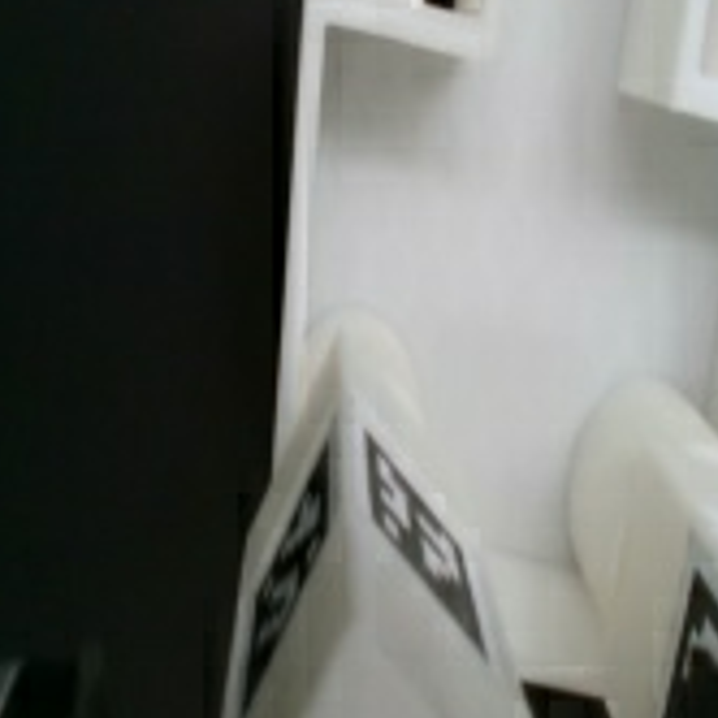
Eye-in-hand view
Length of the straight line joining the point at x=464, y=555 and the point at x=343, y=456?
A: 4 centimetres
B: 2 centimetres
B: 2 centimetres
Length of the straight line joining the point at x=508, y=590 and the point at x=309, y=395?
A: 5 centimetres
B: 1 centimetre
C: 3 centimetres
A: 5 centimetres
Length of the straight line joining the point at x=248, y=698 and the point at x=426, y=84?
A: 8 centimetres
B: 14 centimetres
A: 8 centimetres
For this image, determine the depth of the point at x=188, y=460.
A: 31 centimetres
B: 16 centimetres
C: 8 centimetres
B: 16 centimetres
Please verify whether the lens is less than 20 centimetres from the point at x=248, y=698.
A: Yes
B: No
A: Yes
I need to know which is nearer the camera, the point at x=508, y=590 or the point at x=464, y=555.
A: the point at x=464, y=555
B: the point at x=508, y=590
A: the point at x=464, y=555
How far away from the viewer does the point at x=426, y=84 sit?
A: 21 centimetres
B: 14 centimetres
B: 14 centimetres
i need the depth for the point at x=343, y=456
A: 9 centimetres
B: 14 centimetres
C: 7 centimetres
A: 9 centimetres
